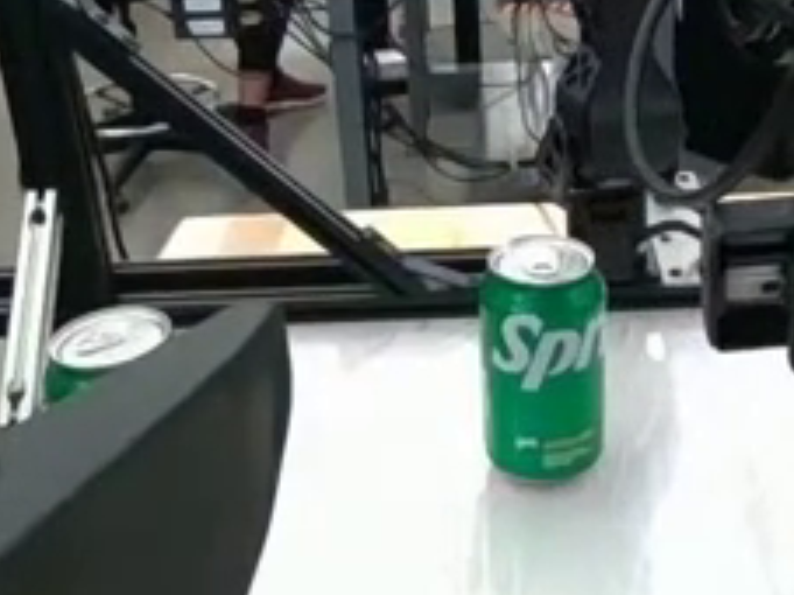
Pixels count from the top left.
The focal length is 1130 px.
**Question:** Estimate the green can at (x=543, y=285)'s real width, not how big it looks in the image. Measure in millimetres. Answer in JSON.
**Answer:** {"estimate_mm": 61}

**Question:** The green can at (x=543, y=285) — real length, in millimetres? Answer in JSON.
**Answer:** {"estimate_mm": 137}

**Question:** distance from camera to the green can at (x=543, y=285), in millimetres? Answer in JSON.
**Answer:** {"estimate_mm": 571}

